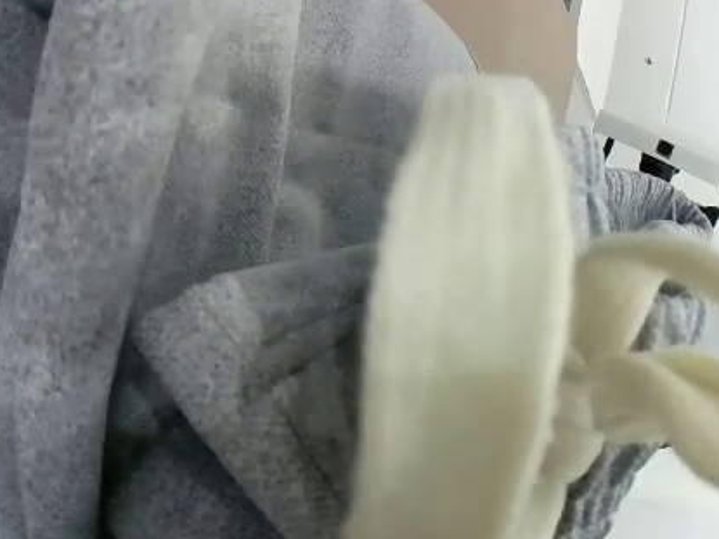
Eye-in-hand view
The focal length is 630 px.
<question>farther from camera: the point at (316, 84) or the point at (650, 496)?</question>
<answer>The point at (650, 496)</answer>
<question>Can you estimate how far the point at (650, 496) is from the point at (716, 203)? Roughly is fine.</question>
<answer>~0.8 metres</answer>
<question>Between the point at (602, 120) and the point at (368, 68), what's closest to the camera?</question>
<answer>The point at (368, 68)</answer>
<question>What's the depth to the point at (716, 203)? Roughly is fine.</question>
<answer>~1.4 metres</answer>
